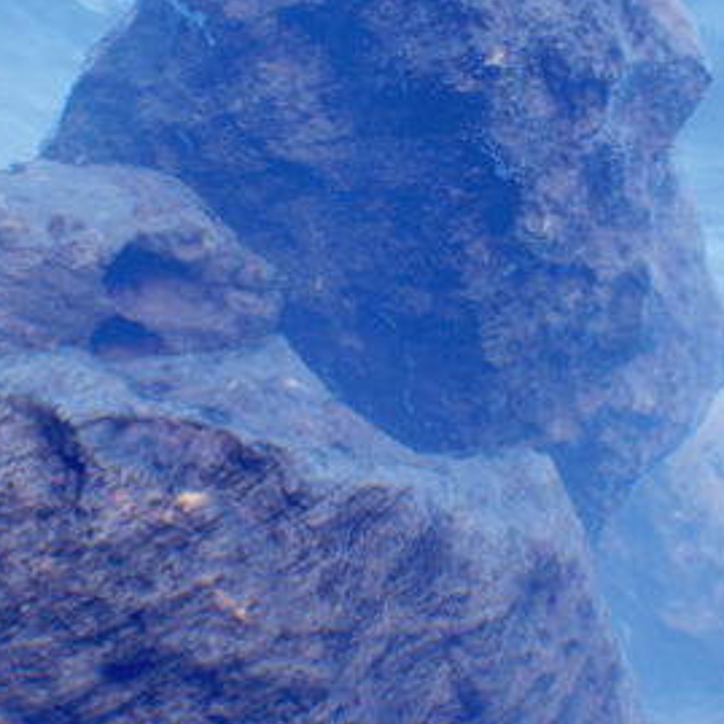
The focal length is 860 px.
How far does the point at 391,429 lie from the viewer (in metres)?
10.6

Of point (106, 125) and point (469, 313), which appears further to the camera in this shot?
point (106, 125)

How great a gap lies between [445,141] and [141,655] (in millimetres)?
4894

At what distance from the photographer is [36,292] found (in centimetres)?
765

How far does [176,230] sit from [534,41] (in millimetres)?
3866

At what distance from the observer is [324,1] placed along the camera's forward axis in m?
8.30

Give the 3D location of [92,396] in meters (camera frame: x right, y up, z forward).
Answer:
(-1.76, -0.17, 5.93)

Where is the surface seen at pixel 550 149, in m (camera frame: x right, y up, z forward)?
(1.85, 2.09, 8.12)

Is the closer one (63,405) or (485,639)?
(63,405)

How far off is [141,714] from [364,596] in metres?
1.60

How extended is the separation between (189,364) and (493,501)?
293 centimetres

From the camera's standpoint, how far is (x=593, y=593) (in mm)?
9065

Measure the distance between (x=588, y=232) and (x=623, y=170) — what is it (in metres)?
0.91

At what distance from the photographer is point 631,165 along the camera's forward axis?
929 cm

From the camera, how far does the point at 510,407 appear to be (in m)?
9.63

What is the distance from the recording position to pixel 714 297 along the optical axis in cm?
1343

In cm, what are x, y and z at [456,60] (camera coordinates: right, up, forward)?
(87, 278, 752)

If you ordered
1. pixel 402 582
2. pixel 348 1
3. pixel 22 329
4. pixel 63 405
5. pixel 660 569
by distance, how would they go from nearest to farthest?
pixel 63 405 → pixel 402 582 → pixel 22 329 → pixel 348 1 → pixel 660 569

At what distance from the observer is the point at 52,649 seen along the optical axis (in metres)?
5.70

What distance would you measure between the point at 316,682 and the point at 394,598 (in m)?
0.80

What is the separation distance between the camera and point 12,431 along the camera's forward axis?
221 inches

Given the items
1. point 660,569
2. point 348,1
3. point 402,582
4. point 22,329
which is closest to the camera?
point 402,582

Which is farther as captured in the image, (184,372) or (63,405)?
(184,372)
